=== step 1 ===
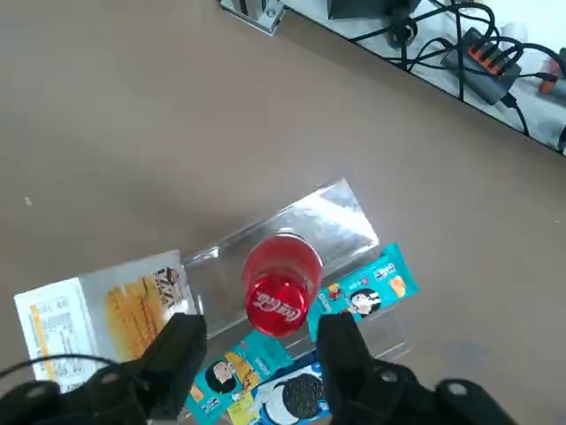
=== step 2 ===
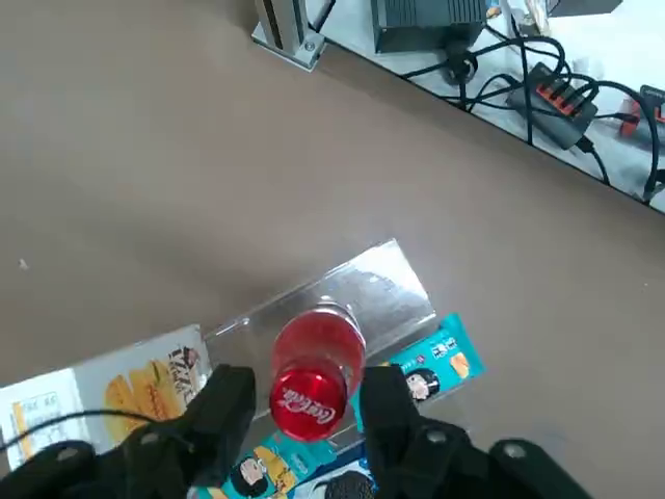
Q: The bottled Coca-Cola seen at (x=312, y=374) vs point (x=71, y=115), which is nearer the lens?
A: bottled Coca-Cola seen at (x=312, y=374)
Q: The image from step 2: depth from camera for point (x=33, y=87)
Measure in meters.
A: 0.487
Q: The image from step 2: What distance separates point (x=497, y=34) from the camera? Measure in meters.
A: 0.489
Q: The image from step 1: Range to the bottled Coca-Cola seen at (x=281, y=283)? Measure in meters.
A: 0.143
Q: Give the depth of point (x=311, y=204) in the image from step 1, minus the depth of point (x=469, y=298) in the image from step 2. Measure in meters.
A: -0.146
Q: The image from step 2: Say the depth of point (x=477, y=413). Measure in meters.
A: 0.469
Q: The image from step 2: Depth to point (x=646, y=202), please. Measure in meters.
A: 0.481
